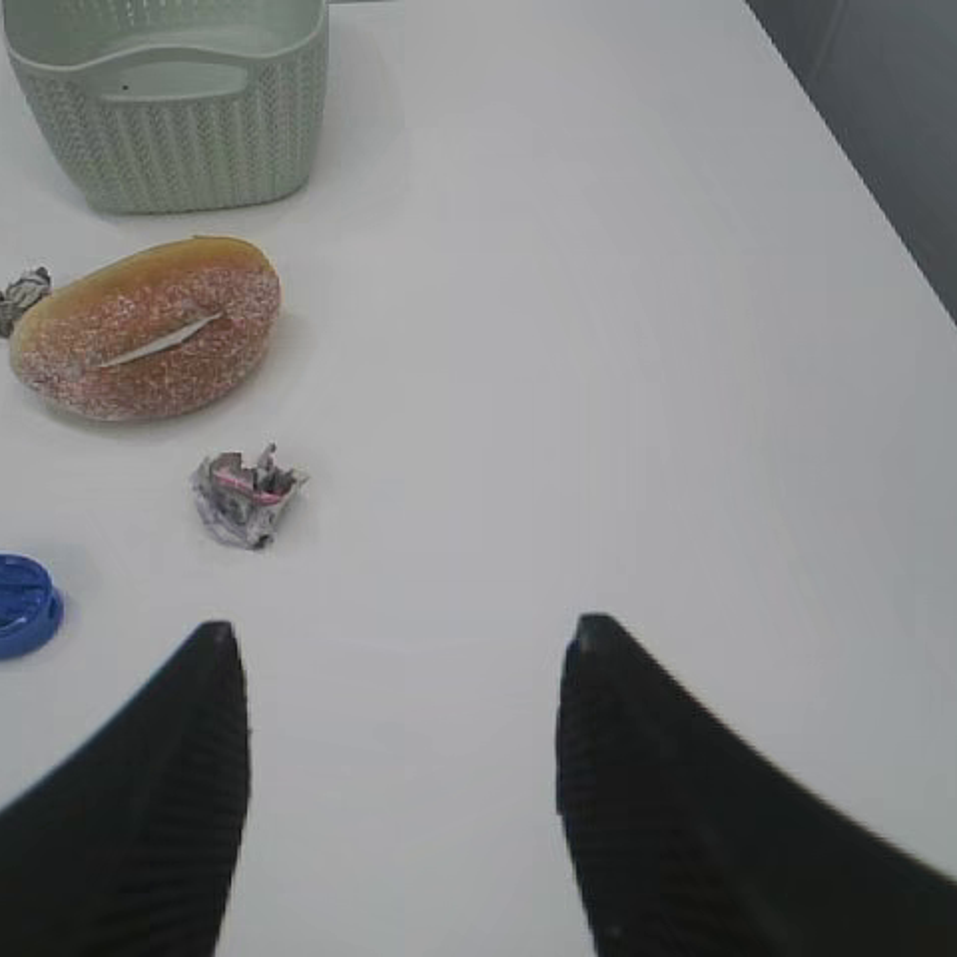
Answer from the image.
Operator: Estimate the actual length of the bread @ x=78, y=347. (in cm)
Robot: ~11.0 cm
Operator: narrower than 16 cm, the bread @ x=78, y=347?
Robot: Yes
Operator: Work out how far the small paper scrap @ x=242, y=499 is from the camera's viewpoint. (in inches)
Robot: ~14.5 in
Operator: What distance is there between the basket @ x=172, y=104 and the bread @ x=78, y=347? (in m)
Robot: ~0.133 m
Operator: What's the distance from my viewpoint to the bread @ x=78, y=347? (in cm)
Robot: ~38.7 cm
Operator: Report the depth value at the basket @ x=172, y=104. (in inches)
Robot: ~17.6 in
